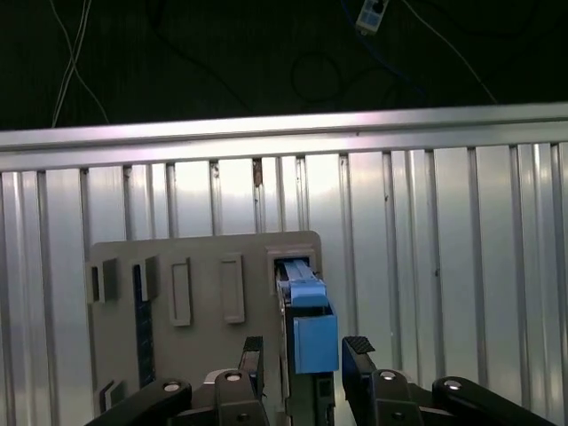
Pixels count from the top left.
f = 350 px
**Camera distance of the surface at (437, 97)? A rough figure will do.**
About 118 centimeters.

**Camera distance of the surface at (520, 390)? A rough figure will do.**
About 32 centimeters.

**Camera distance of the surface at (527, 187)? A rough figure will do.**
About 33 centimeters.

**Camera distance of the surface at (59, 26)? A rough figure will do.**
About 117 centimeters.

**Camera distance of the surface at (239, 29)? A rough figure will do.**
About 116 centimeters.

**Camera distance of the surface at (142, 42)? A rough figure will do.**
About 116 centimeters.

